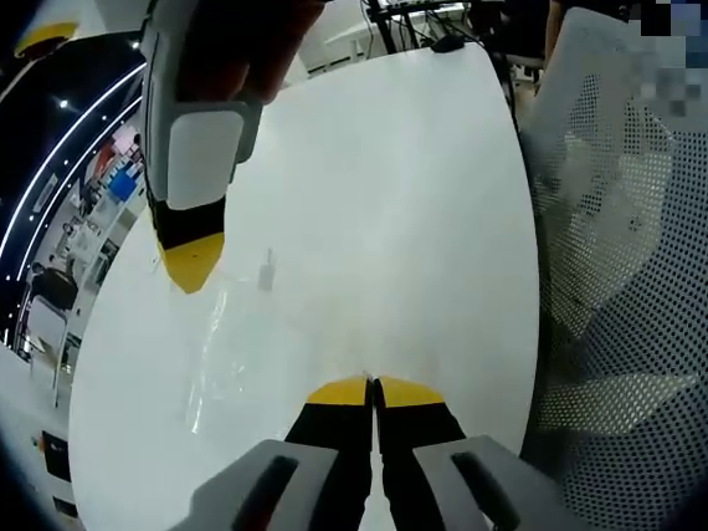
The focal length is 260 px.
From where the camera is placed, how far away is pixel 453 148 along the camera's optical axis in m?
0.264

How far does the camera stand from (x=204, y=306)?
0.968ft

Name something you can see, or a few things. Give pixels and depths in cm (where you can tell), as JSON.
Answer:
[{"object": "clear zip bag", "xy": [232, 341]}, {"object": "white table", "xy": [400, 179], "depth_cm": 26.9}, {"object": "white mesh chair", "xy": [636, 266]}]

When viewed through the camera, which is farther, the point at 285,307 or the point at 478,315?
the point at 285,307

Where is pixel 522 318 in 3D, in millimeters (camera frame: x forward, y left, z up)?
(150, -114, -38)

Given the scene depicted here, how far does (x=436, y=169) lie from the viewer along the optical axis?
10.09 inches

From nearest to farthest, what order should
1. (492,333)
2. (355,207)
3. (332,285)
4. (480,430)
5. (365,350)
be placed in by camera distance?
(480,430) < (492,333) < (365,350) < (332,285) < (355,207)

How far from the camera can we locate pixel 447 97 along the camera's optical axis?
33.4 cm

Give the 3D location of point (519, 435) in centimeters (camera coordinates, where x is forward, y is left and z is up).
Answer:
(11.2, -9.9, -10.6)

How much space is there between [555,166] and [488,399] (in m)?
0.200

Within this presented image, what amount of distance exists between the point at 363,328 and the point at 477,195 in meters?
0.156

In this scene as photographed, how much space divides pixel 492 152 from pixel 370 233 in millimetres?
163

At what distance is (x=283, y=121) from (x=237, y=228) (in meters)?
0.350

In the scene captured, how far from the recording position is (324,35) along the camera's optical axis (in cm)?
332.1

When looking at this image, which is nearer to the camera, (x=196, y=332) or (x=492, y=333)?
(x=492, y=333)

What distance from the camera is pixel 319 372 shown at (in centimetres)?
19.2

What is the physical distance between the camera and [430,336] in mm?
174

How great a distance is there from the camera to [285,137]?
476 millimetres
